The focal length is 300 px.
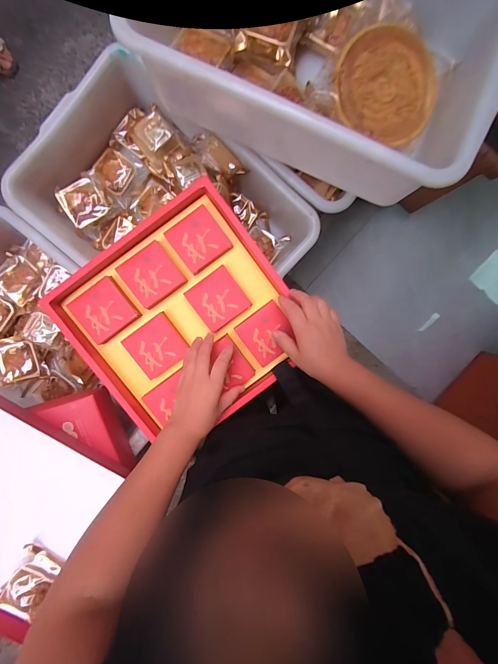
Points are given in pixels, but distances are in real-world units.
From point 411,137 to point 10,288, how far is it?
816 millimetres

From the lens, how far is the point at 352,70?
486 millimetres

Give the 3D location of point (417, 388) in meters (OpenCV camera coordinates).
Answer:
(0.701, 0.234, 1.242)

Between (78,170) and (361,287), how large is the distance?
41.37 inches

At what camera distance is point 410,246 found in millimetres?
1157

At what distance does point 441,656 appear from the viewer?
148mm

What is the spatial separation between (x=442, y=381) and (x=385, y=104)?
42.18 inches

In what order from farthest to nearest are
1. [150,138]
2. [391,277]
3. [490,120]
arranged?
1. [391,277]
2. [150,138]
3. [490,120]

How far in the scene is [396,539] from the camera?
19.6 cm

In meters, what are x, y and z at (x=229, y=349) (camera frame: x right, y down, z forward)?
(-0.030, 0.028, 0.476)

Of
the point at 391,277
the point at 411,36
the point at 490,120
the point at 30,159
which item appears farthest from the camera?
the point at 391,277

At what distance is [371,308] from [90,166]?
1.085 meters

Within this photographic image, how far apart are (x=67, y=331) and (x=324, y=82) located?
1.903ft

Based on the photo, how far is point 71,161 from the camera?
608 millimetres

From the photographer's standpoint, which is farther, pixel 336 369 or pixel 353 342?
pixel 353 342

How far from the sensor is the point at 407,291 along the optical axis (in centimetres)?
120.6

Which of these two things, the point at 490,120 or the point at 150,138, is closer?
the point at 490,120

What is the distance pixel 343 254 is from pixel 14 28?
1613 mm

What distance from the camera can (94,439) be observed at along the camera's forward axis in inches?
20.21

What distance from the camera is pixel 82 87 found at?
0.527m

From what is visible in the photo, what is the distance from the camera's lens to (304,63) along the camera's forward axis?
0.539 meters

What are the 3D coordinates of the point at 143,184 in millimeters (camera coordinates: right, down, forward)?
(-236, -329, 669)

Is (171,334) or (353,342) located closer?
(171,334)
